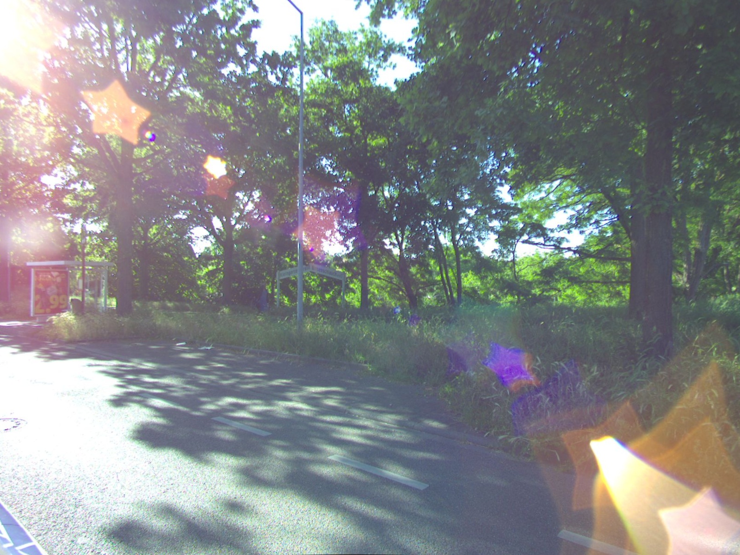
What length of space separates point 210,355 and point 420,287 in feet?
64.2

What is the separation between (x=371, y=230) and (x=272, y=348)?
18.7 ft

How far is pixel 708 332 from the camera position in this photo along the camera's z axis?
7581 millimetres

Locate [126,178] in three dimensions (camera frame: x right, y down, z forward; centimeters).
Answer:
(-778, -308, 1448)

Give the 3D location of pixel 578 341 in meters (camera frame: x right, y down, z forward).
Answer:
(3.00, 0.90, 6.76)

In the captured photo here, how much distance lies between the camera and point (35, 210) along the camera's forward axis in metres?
22.8

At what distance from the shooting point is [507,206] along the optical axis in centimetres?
2364

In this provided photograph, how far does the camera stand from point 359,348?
8536 millimetres

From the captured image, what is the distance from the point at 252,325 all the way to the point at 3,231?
20.0m

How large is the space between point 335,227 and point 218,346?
8.89 meters

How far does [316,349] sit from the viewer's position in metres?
9.17

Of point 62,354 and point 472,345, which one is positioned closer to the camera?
point 472,345

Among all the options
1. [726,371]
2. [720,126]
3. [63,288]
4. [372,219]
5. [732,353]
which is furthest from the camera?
[63,288]

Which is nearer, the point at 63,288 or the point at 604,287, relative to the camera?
the point at 63,288

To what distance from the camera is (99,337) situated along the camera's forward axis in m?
12.5

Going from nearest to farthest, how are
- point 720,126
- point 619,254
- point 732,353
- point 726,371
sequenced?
point 720,126 < point 726,371 < point 732,353 < point 619,254

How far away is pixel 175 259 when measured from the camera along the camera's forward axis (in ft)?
108

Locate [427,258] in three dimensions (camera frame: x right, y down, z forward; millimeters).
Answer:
(2568, -825, 20802)

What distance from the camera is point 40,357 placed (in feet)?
33.0

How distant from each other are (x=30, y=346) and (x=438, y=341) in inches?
427

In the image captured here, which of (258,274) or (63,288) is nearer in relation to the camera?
(63,288)

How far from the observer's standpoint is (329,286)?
27.3 m

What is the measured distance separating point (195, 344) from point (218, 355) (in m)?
1.88
